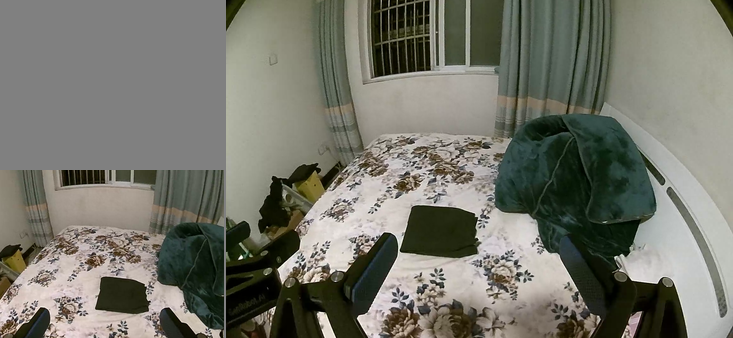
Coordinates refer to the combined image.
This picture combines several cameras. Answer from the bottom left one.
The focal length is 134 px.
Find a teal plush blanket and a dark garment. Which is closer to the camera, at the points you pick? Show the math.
Teal plush blanket: at (205, 269), depth ≈ 78.8 cm
Dark garment: at (122, 295), depth ≈ 86.8 cm
Depths: 78.8 < 86.8
Closer to the camera: teal plush blanket
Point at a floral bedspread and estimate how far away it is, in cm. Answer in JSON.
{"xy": [81, 256], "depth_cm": 118.5}
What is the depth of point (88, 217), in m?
1.82
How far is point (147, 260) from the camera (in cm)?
111.8
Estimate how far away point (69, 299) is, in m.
0.84
